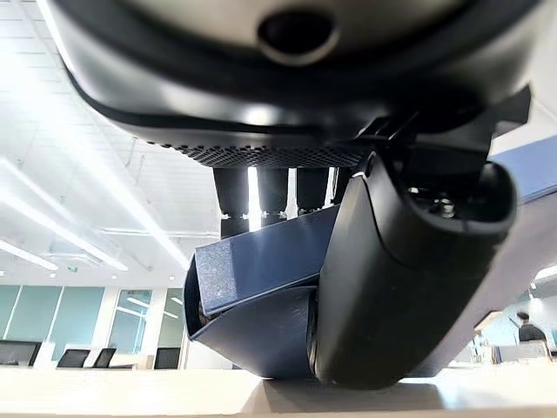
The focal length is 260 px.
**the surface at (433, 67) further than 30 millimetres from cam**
Yes.

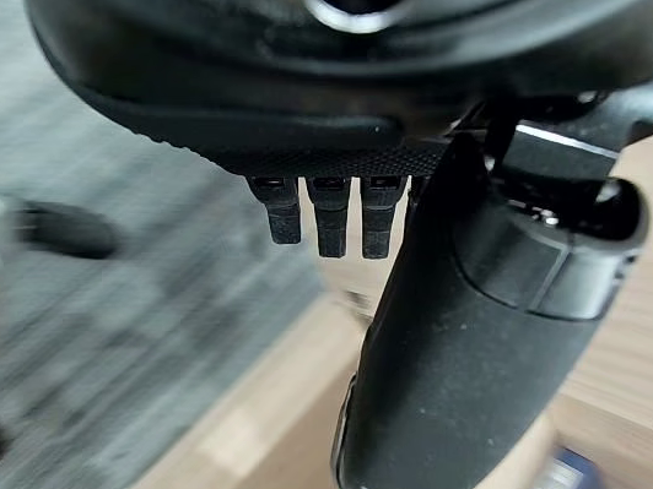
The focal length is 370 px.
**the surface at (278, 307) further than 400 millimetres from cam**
Yes.

